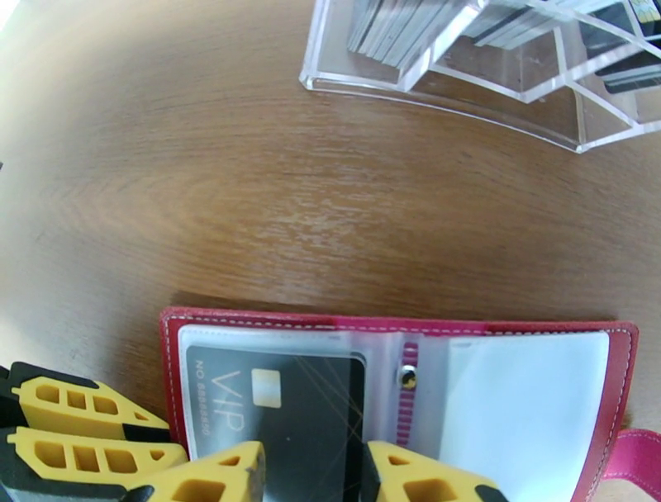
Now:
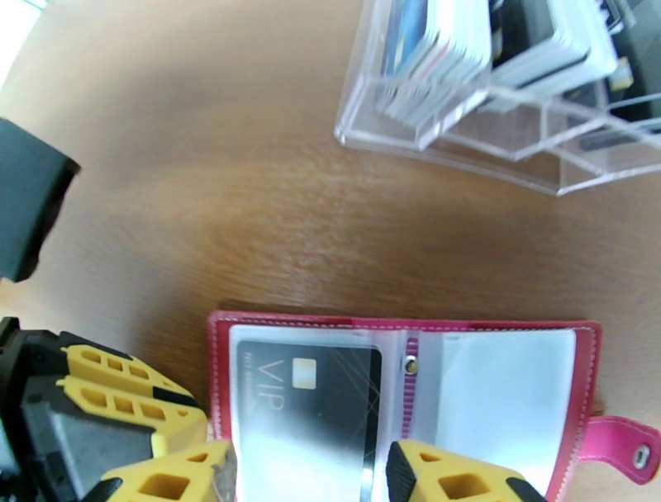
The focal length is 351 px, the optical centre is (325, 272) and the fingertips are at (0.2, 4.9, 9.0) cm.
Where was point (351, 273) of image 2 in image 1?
[334, 260]
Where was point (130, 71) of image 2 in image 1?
[92, 40]
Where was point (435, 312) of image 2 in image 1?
[441, 310]
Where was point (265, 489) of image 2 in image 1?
out of view
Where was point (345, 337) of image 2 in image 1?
[318, 342]
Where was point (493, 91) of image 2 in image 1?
[494, 2]
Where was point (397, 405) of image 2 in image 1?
[389, 426]
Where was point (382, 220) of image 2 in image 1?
[365, 187]
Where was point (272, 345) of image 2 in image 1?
[226, 352]
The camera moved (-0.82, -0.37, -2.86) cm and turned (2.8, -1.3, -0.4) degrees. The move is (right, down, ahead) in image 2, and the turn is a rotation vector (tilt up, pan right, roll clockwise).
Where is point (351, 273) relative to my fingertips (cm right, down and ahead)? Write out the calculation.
In image 1: (334, 260)
Lens distortion: small
Corrected for the turn = (334, 260) rotated by (-2.8, 1.3, 0.4) degrees = (342, 277)
Parallax in x = 342 - 351 = -9 px, too small to triangulate
Estimated depth: about 13.1 cm
Right of the camera = (x - centre x) * depth / focal length = (351 - 325) * 13.1 / 351 = 1.0 cm
Down from the camera = (y - centre y) * depth / focal length = (273 - 272) * 13.1 / 351 = 0.0 cm
Offset = (right, down, depth) - fingertips = (1.0, 0.0, 13.1) - (0.2, 4.9, 9.0) = (0.8, -4.9, 4.1) cm
Between the fingers? no
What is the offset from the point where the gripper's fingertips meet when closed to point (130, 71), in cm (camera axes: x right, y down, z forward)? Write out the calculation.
In image 1: (92, 40)
Lens distortion: too large to triangulate
Estimated depth: about 16.7 cm
Right of the camera: about -12.6 cm
Down from the camera: about -13.0 cm
Offset = (right, down, depth) - fingertips = (-12.6, -13.0, 16.7) - (0.2, 4.9, 9.0) = (-12.8, -17.9, 7.7) cm
Between the fingers? no
